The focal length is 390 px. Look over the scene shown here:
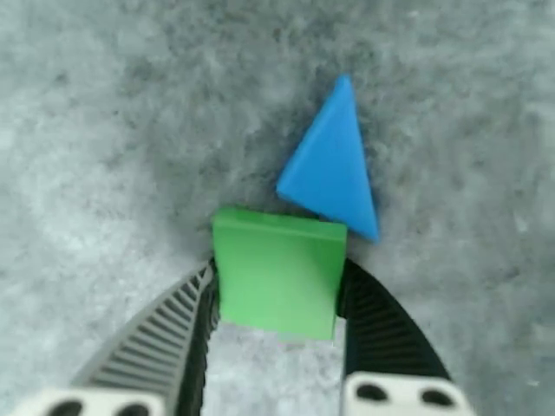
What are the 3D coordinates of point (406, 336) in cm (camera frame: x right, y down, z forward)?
(2.9, 2.9, 8.9)

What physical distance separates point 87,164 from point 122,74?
1.12 inches

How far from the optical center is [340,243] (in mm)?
109

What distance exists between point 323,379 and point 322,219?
0.071 metres

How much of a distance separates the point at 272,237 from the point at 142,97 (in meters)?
0.052

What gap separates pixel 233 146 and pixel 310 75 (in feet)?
0.093

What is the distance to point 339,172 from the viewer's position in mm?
107

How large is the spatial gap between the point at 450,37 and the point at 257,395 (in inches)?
5.46

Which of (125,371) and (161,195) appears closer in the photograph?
(125,371)

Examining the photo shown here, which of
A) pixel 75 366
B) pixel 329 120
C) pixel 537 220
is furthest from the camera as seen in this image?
pixel 75 366

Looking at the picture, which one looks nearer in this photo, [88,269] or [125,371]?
[125,371]

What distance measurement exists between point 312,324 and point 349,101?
0.223 ft

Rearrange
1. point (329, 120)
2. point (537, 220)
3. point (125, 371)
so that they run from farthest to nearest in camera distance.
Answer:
point (537, 220) > point (329, 120) > point (125, 371)

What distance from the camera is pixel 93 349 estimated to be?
14.3 centimetres

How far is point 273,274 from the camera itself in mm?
116

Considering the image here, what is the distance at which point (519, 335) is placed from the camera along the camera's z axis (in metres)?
0.143

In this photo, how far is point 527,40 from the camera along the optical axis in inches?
3.93

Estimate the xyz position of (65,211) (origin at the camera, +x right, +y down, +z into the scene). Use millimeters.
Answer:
(-64, 1, 119)

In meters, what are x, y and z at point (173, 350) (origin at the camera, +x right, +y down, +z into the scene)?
(-0.022, 0.031, 0.085)

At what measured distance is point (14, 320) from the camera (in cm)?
13.7

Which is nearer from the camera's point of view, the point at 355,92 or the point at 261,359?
the point at 355,92

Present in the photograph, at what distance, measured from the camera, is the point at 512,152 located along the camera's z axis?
0.371 feet

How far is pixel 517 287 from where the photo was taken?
0.439 feet
